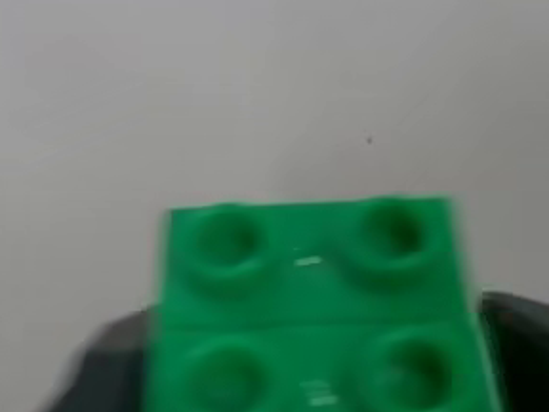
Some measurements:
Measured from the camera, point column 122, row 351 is eight centimetres away.
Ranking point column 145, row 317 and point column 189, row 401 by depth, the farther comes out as point column 145, row 317.
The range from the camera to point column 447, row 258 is eight centimetres.
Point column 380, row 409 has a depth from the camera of seven centimetres.
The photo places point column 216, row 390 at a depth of seven centimetres.
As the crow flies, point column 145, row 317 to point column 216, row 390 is three centimetres.
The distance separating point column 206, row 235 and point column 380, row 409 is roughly three centimetres.
